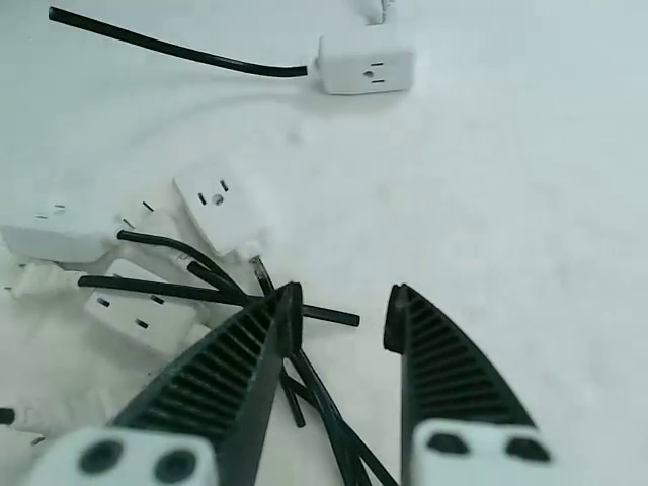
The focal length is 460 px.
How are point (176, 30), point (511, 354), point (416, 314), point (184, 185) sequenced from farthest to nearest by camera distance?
point (176, 30) → point (184, 185) → point (511, 354) → point (416, 314)

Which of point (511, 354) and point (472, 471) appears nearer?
point (472, 471)

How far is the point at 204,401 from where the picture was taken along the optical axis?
0.089m

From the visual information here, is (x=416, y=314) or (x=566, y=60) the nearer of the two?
(x=416, y=314)

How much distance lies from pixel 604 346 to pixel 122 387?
204mm

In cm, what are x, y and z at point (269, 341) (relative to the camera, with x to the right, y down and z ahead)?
(-1.6, 2.4, 11.3)

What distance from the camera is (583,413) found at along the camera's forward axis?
0.579 feet

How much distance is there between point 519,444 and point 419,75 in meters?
0.214

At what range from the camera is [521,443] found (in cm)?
7.6

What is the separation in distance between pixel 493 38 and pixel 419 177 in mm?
97

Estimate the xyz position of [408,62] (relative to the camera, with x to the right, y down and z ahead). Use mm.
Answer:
(37, -89, 224)

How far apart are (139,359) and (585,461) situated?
0.610 feet

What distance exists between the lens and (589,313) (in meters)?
0.191

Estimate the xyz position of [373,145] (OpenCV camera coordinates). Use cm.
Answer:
(2.0, -5.1, 23.5)

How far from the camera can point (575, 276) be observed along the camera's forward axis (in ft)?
0.648

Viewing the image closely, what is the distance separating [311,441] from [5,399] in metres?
0.140

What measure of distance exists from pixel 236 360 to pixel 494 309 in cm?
13.1

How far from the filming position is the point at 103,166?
0.249 m

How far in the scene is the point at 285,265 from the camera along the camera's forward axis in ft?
0.702

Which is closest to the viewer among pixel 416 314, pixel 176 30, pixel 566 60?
pixel 416 314

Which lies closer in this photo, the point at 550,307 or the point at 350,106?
the point at 550,307

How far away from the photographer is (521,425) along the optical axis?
0.081 metres

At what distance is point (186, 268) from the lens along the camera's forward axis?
0.200 m
